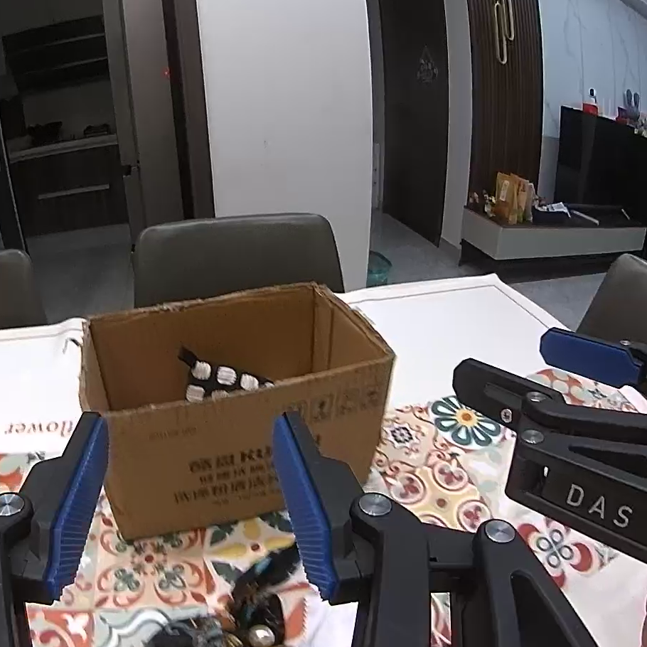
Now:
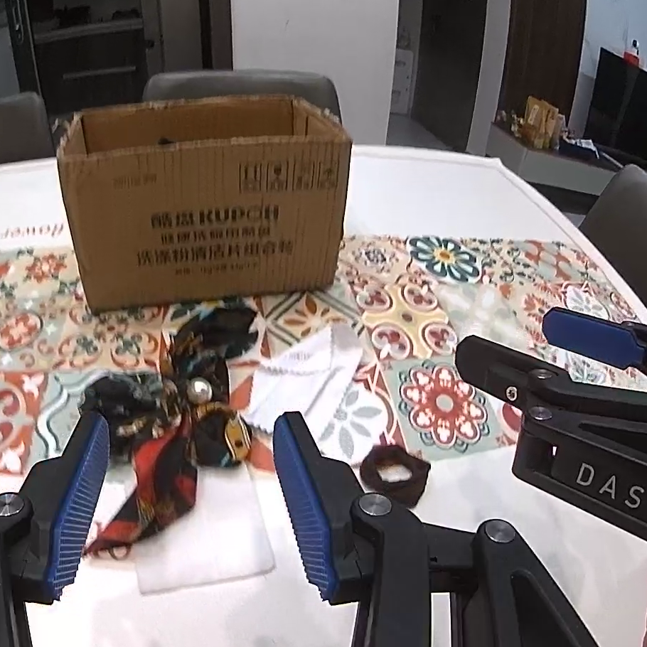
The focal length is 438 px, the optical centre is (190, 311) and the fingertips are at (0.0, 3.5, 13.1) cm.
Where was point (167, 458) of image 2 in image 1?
out of view
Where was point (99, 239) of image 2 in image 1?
[133, 483]
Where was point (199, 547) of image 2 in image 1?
out of view
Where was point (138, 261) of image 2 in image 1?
[175, 500]
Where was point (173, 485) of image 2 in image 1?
out of view
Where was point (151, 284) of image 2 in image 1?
[187, 515]
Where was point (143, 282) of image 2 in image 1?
[179, 514]
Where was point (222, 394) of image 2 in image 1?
[279, 628]
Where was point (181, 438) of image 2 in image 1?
out of view
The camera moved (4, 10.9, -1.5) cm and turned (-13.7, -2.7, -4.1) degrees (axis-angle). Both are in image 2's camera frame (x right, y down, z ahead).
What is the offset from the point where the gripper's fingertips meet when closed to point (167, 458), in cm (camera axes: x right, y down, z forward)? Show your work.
Match in image 1: out of view, so can't triangulate
Depth by eye: about 23.9 cm
Right of the camera: about -1.3 cm
Down from the camera: about 8.4 cm
Offset = (right, down, depth) - fingertips = (-1.3, 8.4, 23.9) - (0.0, 3.5, 13.1) = (-1.3, 4.9, 10.8) cm
Between the fingers? no
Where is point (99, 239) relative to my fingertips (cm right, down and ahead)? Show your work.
Match in image 1: (133, 483)
Lens distortion: too large to triangulate
Depth by eye: about 34.6 cm
Right of the camera: about -7.4 cm
Down from the camera: about -5.8 cm
Offset = (right, down, depth) - fingertips = (-7.4, -5.8, 34.6) - (0.0, 3.5, 13.1) = (-7.4, -9.3, 21.5) cm
Between the fingers? no
